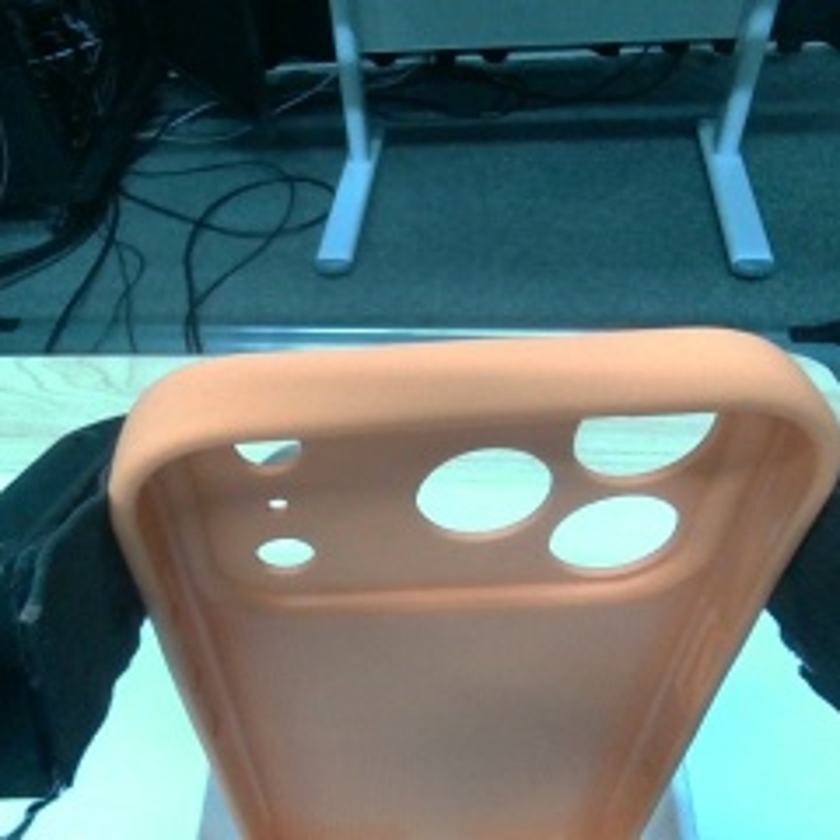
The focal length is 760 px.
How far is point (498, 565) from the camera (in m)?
0.089
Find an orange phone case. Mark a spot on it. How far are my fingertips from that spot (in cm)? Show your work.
Where the fingertips would meet: pixel (436, 462), depth: about 11.2 cm
Orange phone case: pixel (446, 687), depth: about 10.1 cm
Forward = object depth - fingertip depth = 10.1 - 11.2 = -1.1 cm
Right of the fingertips: about 0.0 cm
Down from the fingertips: about 2.9 cm
Distance = sqrt(forward^2 + right^2 + down^2) = sqrt((-1.1)^2 + 0.0^2 + 2.9^2) = 3.1 cm
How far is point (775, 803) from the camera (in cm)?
22.9
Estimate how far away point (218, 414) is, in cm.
6.9
